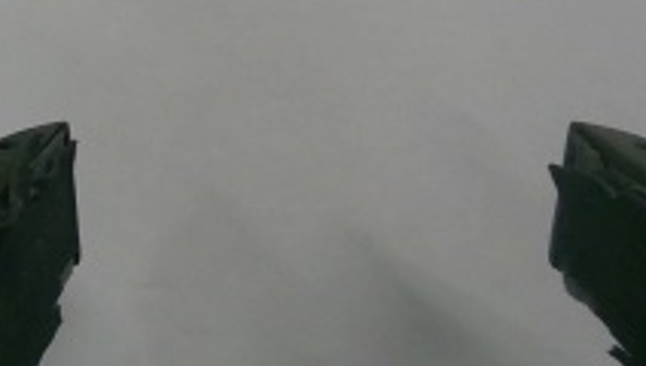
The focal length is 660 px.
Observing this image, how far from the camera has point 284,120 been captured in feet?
0.474

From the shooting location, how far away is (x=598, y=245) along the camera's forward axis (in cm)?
8.9

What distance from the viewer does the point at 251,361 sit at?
12.1 cm

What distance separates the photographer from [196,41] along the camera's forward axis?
0.149 m

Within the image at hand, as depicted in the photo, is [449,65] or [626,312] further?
[449,65]

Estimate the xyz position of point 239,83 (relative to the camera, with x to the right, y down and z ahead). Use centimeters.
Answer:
(-1.9, -2.2, 14.6)

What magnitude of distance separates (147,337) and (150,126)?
0.144 feet

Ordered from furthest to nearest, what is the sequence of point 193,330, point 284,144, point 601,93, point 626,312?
point 601,93
point 284,144
point 193,330
point 626,312

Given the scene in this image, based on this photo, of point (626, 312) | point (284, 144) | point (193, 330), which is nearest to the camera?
point (626, 312)

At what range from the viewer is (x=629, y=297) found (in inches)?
3.31

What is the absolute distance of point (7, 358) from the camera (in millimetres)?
71

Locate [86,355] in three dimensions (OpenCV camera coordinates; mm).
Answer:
(-42, 30, 116)

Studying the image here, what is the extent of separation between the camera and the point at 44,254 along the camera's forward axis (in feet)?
0.263

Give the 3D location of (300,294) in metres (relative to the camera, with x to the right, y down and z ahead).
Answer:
(-0.005, 0.021, 0.128)

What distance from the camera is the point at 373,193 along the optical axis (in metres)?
0.141

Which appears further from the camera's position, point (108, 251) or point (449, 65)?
point (449, 65)

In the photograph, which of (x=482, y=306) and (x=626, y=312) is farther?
(x=482, y=306)

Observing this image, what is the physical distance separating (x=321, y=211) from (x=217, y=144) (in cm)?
2.6

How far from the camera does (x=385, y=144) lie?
0.146 metres

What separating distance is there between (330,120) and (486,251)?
0.042 meters

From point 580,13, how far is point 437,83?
4.9cm

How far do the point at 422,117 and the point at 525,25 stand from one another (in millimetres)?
42

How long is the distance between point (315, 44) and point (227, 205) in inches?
1.84
